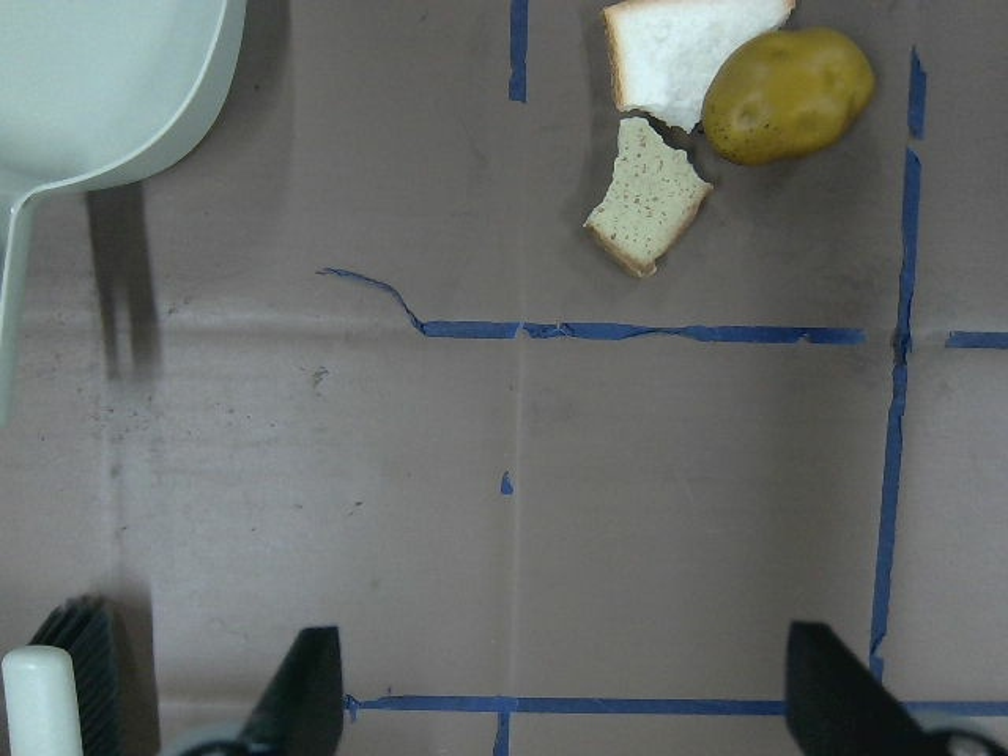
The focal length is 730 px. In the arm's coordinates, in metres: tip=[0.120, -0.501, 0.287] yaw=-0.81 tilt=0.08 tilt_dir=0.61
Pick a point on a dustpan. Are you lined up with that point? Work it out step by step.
Dustpan: pixel (114, 85)
Going straight down, the gripper lands at: (523, 456)
Error right in the image: about -0.235 m
Error up in the image: about 0.224 m
Image right, in the arm's axes = (cos(yaw), sin(yaw)) = (cos(-0.81), sin(-0.81)) = (0.689, -0.724)
Image up, in the arm's axes = (-sin(yaw), cos(yaw)) = (0.724, 0.689)
Move = error right * image right + error up * image up = -0.235 * (0.689, -0.724) + 0.224 * (0.724, 0.689) = (0.000, 0.324) m
Target = tip + move = (0.120, -0.501) + (0.000, 0.324) = (0.120, -0.177) m
Length of the move = sqrt(0.000^2 + 0.324^2) = 0.324 m
Lined up (within 0.02 m)? 0.324 >= 0.02, so no
